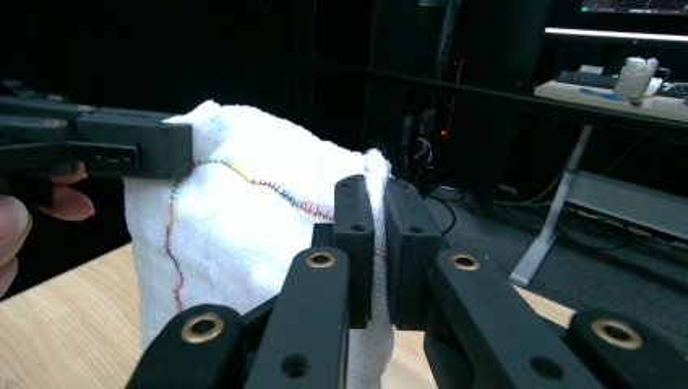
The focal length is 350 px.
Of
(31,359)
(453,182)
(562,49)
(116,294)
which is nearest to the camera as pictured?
(31,359)

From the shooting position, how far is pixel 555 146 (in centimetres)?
176.8

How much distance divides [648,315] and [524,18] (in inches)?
47.28

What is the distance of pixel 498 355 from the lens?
0.049 m

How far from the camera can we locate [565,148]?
1.732 meters

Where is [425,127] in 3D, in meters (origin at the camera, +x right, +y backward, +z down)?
(0.458, -1.936, -0.376)

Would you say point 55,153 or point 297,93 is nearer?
point 55,153

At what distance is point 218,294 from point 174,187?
4.9 centimetres

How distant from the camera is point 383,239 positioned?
0.095 metres

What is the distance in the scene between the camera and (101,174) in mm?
141

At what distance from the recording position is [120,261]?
505 mm

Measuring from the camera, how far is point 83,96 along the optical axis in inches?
35.13

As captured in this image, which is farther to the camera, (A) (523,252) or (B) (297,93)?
(A) (523,252)

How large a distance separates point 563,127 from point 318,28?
127.1cm

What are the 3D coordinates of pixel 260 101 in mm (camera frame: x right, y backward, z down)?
(-317, -1357, -364)

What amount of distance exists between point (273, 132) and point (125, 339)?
0.376 m

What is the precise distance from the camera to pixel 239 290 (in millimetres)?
126
